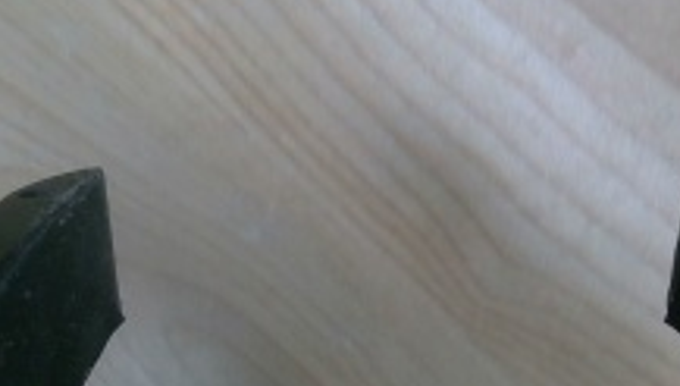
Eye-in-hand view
> Estimate the camera's range to the spot at <14, 32>.
~14.5cm.
> If you stretched a string from the spot at <477, 196> straight to the spot at <612, 183>, how long would it be?
~3.0cm.
> I want to know how far the spot at <640, 327> is from the camera.
~15.4cm.
> The spot at <477, 196> is how far from the camera?
~15.0cm.
> For this image, is the spot at <23, 95> less than 30cm away from the camera? True or false?
True.
> How far is the spot at <14, 32> from the spot at <302, 255>?
~7.8cm.
